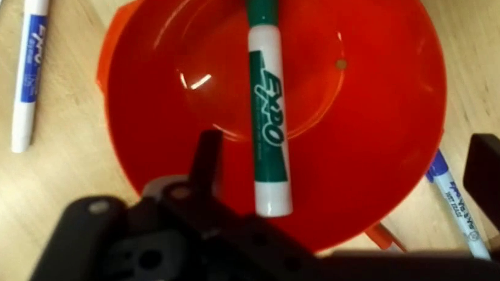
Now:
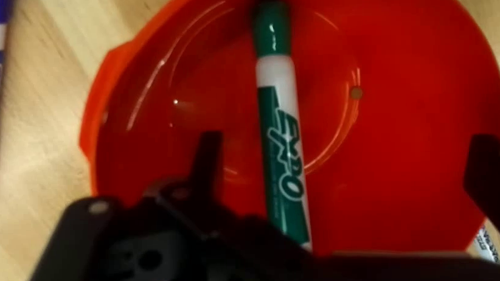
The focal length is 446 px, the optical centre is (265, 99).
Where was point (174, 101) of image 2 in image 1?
[181, 65]
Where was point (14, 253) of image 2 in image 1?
[49, 188]
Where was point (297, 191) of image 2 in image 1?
[278, 138]
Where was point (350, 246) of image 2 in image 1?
[320, 190]
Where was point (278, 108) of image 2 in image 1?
[264, 69]
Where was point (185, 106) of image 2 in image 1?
[190, 69]
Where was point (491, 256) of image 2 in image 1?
[465, 224]
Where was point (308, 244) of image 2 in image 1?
[282, 185]
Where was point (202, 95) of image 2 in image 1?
[205, 61]
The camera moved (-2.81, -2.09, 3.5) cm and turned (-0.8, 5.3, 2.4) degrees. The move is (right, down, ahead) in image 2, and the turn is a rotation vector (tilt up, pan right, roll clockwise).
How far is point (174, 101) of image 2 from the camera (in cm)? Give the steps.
Same point in image 1: (181, 65)
Lens distortion: small
With the camera's turn undone = (181, 65) rotated by (0.8, -5.3, -2.4) degrees = (136, 62)
Shift in y = 62 − 101 = -39 px
Pixels from centre = 62 − 99 = -37 px
Depth = (focal length × move down − pixels from centre × move ahead) / shift = (446 × (-2.09) − (-37) × 3.5) / (-39) = (-932.14 − (-129.5)) / (-39) = -802.64 / (-39) = 20.6 cm
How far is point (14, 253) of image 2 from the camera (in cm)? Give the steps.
Same point in image 1: (49, 188)
Lens distortion: small
With the camera's turn undone = (49, 188) rotated by (0.8, -5.3, -2.4) degrees = (0, 196)
Shift in y = 196 − 253 = -57 px
Pixels from centre = 196 − 99 = 97 px
Depth = (focal length × move down − pixels from centre × move ahead) / shift = (446 × (-2.09) − 97 × 3.5) / (-57) = (-932.14 − 339.5) / (-57) = -1271.64 / (-57) = 22.3 cm
